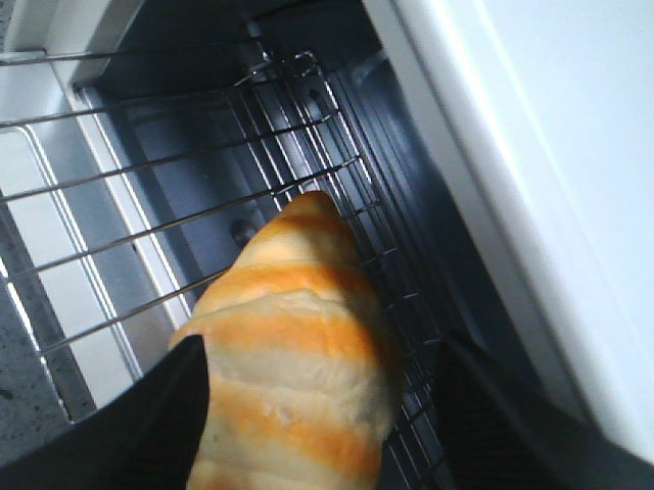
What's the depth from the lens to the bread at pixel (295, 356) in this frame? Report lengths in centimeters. 13.8 centimeters
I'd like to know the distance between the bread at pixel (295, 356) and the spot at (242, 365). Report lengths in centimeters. 1.5 centimeters
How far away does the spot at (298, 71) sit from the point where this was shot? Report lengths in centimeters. 27.8 centimeters
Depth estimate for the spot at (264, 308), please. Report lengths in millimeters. 148 millimeters
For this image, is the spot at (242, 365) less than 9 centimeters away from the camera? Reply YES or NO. NO
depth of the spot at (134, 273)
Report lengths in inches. 8.1 inches
